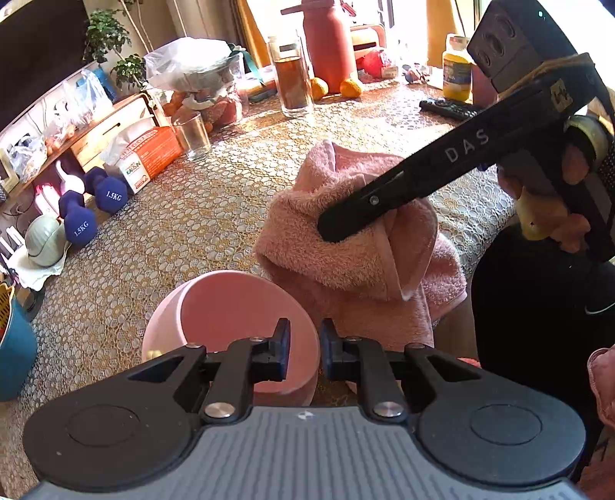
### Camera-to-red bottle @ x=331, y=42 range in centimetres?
47.4

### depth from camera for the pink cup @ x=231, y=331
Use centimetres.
17.0

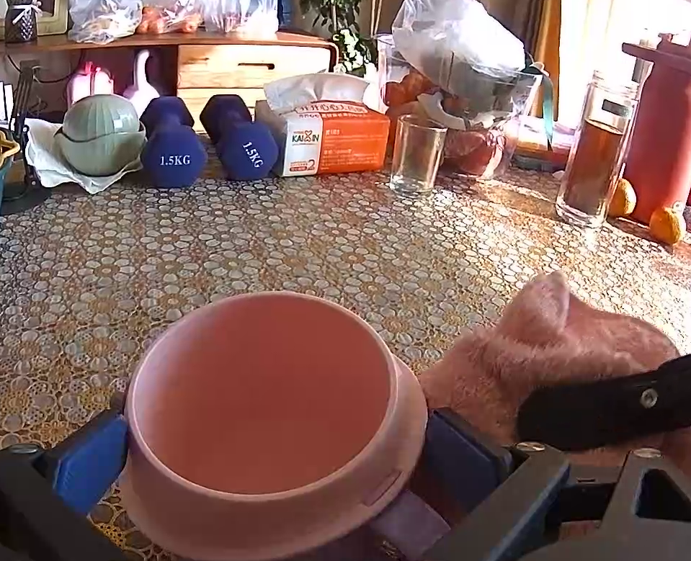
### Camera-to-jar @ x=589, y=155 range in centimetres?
54.2

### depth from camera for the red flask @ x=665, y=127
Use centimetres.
57.3

